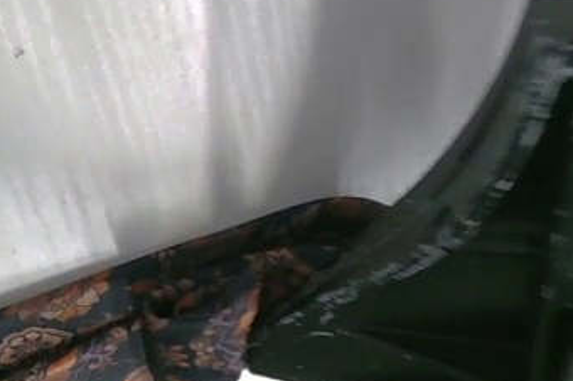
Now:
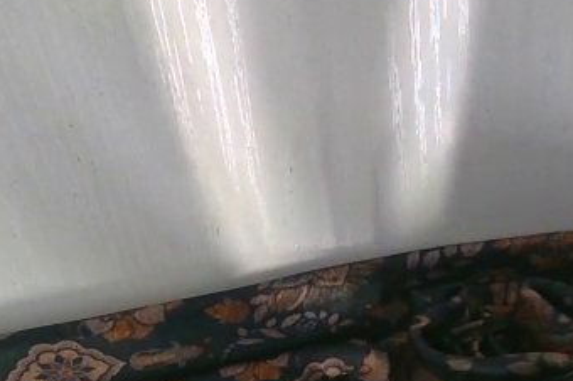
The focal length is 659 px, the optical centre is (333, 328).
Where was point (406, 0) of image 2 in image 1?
[126, 79]
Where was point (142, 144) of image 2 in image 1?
out of view
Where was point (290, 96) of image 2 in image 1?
[53, 149]
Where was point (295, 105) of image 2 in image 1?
[58, 155]
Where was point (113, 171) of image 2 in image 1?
out of view
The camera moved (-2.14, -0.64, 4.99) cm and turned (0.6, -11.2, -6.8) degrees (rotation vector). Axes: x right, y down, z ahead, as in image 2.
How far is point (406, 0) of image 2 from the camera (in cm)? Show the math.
Same point in image 1: (126, 79)
Lens distortion: small
Corrected for the turn = (126, 79) rotated by (-0.6, 11.2, 6.8) degrees = (290, 81)
Disparity in x = 290 − 406 = -116 px
Pixels from centre = 290 − 333 = -43 px
Depth = (focal length × move right − pixels from centre × move ahead) / disparity = (659 × (-2.14) − (-43) × 4.99) / (-116) = (-1410.26 − (-214.57)) / (-116) = -1195.69 / (-116) = 10.3 cm
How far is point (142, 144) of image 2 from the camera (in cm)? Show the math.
Same point in image 1: out of view, so can't triangulate
Estimated depth ≈ 10.5 cm
